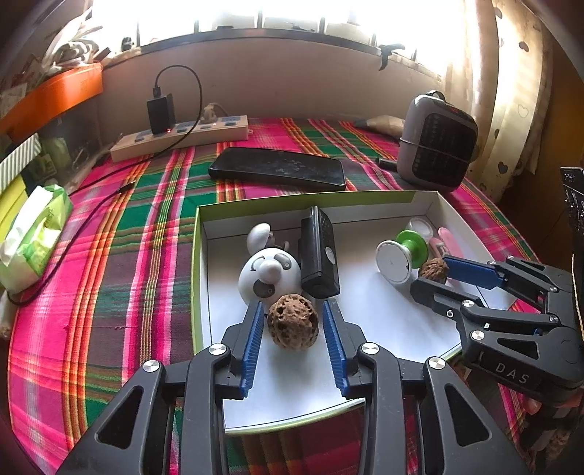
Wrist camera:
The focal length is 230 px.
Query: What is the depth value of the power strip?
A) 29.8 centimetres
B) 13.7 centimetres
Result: A
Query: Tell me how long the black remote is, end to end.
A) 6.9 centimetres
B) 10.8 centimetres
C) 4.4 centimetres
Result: A
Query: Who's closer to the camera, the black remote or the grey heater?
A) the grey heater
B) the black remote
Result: B
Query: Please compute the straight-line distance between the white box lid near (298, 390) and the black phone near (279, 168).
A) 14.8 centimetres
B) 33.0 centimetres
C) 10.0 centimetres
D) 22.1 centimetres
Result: D
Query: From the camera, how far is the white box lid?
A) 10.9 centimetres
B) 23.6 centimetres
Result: A
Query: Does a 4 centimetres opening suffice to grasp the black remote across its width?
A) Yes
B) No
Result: A
